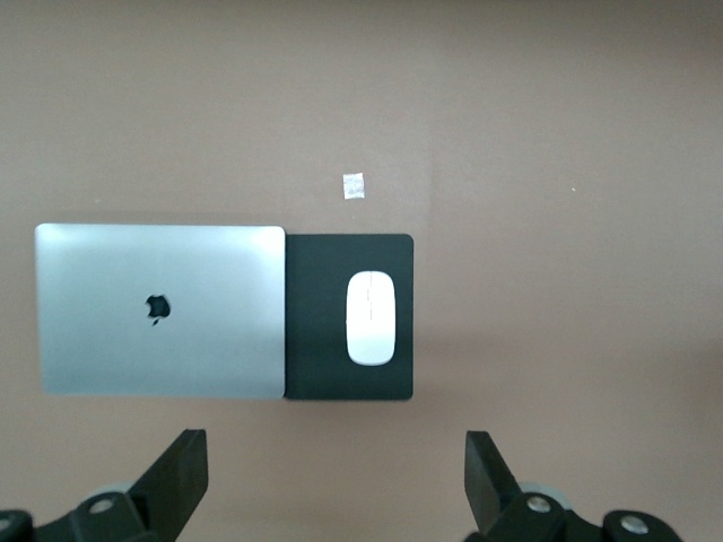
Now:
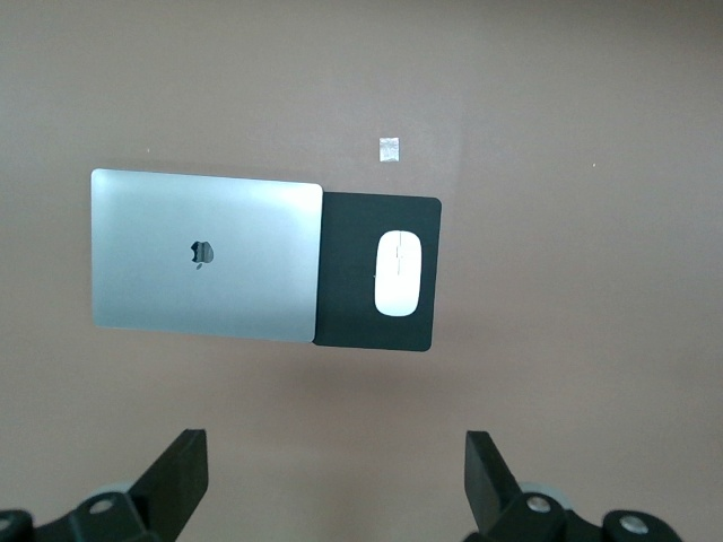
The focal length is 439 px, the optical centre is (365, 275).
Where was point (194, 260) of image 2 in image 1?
[150, 315]
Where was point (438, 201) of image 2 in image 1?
[410, 237]
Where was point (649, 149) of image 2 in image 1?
[629, 170]
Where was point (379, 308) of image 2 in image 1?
[352, 357]
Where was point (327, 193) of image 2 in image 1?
[289, 236]
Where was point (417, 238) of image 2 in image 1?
[389, 278]
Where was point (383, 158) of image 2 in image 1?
[348, 195]
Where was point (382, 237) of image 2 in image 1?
[351, 279]
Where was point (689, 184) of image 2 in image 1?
[676, 204]
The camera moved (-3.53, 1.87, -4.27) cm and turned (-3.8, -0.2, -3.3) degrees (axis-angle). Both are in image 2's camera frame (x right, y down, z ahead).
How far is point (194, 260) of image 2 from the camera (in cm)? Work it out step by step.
Match in image 1: (150, 315)
Lens distortion: small
Without the rotation = (150, 315) rotated by (3.8, 0.2, 3.3) degrees = (151, 273)
Parallax in x = 151 - 194 = -43 px
Pixels from centre = 151 - 365 = -214 px
Depth = (focal length · move right - pixels from centre · move ahead) / parallax = (439 · (-3.53) - (-214) · (-4.27)) / (-43) = (-1549.67 - 913.78) / (-43) = -2463.45 / (-43) = 57.3 cm
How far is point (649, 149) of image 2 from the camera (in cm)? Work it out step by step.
Match in image 1: (629, 170)
Lens distortion: small
Without the rotation = (629, 170) rotated by (3.8, 0.2, 3.3) degrees = (642, 154)
Parallax in x = 642 - 649 = -7 px, too small to triangulate
Depth ≈ 55.1 cm
